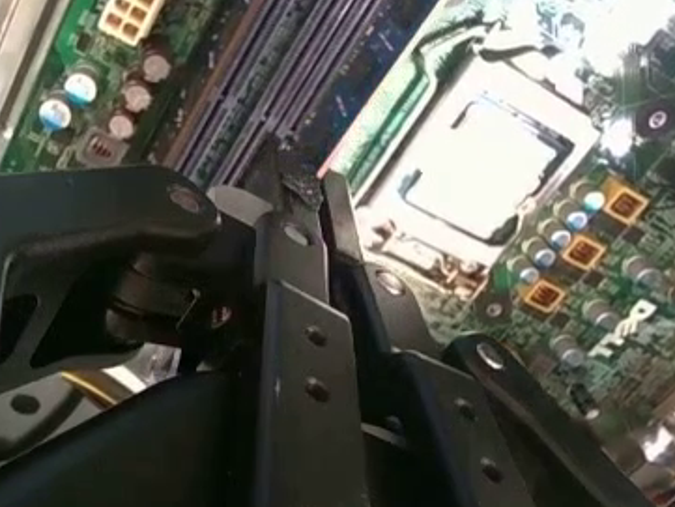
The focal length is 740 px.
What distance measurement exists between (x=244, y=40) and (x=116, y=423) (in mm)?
123

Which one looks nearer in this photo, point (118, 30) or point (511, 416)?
point (511, 416)

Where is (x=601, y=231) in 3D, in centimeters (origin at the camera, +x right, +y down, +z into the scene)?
(8.0, -0.7, 23.3)

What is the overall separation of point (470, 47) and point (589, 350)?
0.396 ft

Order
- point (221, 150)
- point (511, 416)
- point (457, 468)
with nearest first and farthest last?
point (457, 468) → point (511, 416) → point (221, 150)

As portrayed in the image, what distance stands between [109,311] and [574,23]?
0.150 metres

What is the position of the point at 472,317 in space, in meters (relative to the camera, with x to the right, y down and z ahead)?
(0.043, 0.020, 0.245)

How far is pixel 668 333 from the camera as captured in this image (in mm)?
263

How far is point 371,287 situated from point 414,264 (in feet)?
0.343

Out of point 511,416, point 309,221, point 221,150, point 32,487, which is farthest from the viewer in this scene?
point 221,150

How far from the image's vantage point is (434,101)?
20.1cm

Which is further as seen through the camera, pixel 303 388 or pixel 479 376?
pixel 479 376

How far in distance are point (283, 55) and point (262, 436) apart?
130mm

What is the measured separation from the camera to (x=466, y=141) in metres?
0.207

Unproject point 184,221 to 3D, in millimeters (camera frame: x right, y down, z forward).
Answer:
(-22, -5, 106)

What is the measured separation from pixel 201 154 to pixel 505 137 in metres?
0.084

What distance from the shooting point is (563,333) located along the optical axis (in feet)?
0.837

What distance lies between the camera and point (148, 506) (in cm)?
6.7

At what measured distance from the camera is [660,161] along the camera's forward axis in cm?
22.5

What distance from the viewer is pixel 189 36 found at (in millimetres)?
178

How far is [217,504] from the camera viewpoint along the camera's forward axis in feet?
0.235

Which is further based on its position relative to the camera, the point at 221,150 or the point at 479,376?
the point at 221,150

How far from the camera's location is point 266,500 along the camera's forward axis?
6.5 centimetres
